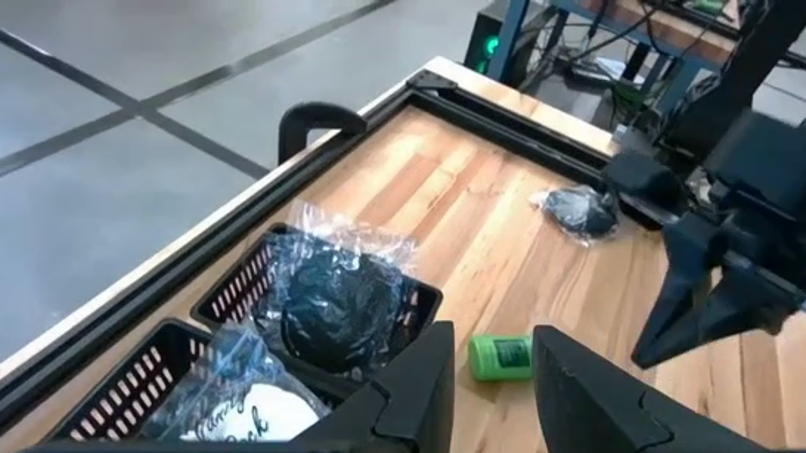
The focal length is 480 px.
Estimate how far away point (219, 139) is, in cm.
193.9
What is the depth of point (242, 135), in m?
1.992
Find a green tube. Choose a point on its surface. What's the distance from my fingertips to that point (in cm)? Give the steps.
Where the fingertips would meet: at (494, 353), depth ≈ 11.0 cm
Green tube: at (501, 353), depth ≈ 40.5 cm
Forward = object depth - fingertip depth = 40.5 - 11.0 = 29.5 cm
Right of the fingertips ≈ 3.3 cm
Down from the fingertips ≈ 5.2 cm
Straight-line distance = √(forward² + right² + down²) = √(29.5² + 3.3² + 5.2²) = 30.1 cm
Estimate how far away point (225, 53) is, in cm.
240.3
